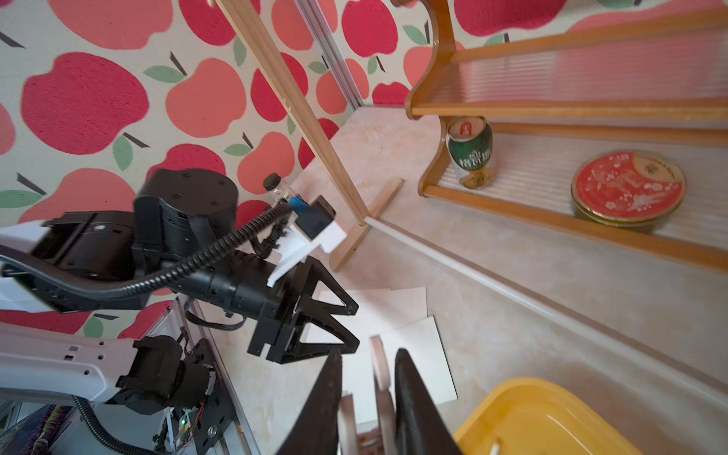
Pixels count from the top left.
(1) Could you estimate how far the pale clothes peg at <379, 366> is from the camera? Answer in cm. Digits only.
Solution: 9.3
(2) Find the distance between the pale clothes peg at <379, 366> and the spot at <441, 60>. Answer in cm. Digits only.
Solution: 44.7
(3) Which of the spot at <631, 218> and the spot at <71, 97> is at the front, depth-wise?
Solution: spot at <631, 218>
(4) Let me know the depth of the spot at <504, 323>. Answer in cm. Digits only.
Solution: 32.2
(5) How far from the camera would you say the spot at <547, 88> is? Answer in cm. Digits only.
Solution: 30.3
